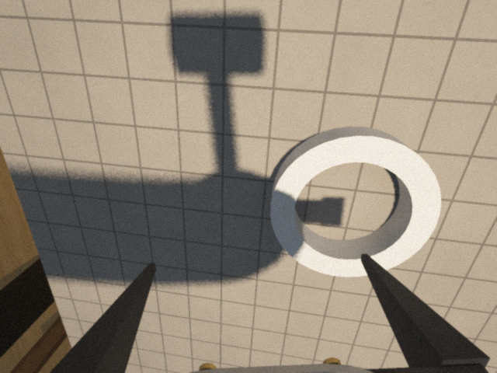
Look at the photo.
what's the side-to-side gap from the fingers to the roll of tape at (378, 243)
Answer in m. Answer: right 0.092 m
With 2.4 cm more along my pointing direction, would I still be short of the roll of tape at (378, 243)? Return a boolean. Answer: true
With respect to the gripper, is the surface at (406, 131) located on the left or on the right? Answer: right
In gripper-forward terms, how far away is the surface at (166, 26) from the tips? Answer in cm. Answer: approx. 9.0 cm
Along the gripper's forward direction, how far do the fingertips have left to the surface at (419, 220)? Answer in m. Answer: approx. 0.039 m
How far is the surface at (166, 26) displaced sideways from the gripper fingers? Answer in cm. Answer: left 5.5 cm
